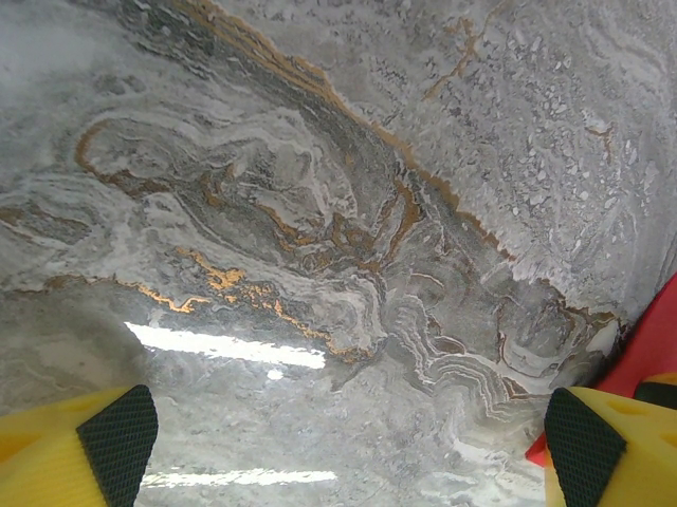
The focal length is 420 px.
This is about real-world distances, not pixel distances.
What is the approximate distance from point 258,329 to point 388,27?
7.7cm

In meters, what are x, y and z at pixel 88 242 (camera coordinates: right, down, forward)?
(-0.050, -0.002, 0.081)

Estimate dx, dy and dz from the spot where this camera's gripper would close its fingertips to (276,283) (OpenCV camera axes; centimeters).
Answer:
(-1.8, -2.8, 1.0)

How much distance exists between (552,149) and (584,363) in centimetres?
11.2

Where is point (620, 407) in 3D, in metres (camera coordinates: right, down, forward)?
(0.052, 0.029, 0.078)

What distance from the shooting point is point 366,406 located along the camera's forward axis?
0.442ft

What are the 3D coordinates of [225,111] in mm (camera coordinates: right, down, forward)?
(-24, -29, 83)

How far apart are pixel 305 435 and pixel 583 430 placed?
79 millimetres

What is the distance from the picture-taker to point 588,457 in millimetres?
78

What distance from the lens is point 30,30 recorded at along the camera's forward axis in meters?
0.066

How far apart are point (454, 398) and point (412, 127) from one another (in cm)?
10.3

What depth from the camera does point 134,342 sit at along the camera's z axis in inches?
3.68

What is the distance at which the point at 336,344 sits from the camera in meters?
0.119

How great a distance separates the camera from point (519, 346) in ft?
0.523

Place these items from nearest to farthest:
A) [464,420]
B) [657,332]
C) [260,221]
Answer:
[260,221] → [464,420] → [657,332]

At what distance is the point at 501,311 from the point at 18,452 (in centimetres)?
13.5

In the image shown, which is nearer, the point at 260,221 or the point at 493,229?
the point at 260,221

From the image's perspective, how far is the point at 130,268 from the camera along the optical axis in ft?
0.285

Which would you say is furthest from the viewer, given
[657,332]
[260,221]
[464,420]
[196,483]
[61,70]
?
[657,332]

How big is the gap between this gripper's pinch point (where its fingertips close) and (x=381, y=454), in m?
0.068

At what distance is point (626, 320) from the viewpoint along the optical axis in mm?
189

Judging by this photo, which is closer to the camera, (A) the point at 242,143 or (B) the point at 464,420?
(A) the point at 242,143

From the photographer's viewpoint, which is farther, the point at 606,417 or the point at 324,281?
the point at 324,281

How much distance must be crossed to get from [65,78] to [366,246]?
0.238 ft

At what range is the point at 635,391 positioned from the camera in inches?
8.70

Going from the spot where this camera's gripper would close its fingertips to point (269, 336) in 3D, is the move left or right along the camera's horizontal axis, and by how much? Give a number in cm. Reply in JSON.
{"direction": "left", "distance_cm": 2.1}

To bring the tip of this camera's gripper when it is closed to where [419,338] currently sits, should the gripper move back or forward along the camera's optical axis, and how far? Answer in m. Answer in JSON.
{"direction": "forward", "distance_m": 0.040}
